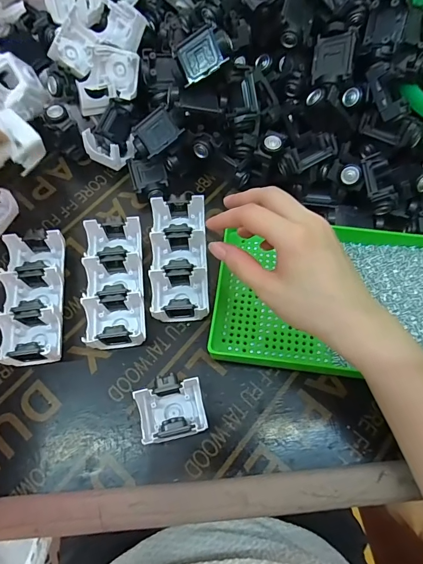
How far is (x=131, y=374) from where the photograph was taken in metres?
0.367

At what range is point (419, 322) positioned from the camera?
1.162 ft

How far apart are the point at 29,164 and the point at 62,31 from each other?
0.152 meters

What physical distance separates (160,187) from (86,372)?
0.215 metres

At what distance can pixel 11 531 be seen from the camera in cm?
30.8

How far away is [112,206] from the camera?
443 millimetres

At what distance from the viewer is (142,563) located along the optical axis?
1.263 ft

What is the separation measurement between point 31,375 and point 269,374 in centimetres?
23.1

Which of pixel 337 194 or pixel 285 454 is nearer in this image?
pixel 285 454

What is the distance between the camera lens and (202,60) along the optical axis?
0.370 meters

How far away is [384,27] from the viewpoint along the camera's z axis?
0.375m

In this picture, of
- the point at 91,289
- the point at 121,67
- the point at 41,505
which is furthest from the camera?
the point at 121,67

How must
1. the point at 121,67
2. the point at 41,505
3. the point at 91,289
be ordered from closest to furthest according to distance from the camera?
the point at 41,505
the point at 91,289
the point at 121,67

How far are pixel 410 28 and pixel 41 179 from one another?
444 mm

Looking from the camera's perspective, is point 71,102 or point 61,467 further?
point 71,102

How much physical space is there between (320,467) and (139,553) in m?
0.223

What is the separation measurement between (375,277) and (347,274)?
14.6 cm

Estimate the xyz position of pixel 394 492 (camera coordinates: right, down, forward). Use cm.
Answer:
(15.1, 17.4, 31.1)

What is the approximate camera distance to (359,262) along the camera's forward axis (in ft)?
1.281

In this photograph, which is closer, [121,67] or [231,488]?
[231,488]

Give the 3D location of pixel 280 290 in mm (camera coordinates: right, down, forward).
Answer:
(48, 6, 259)

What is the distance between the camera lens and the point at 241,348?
36.4 cm

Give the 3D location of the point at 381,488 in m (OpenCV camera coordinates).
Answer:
(0.142, 0.172, 0.314)
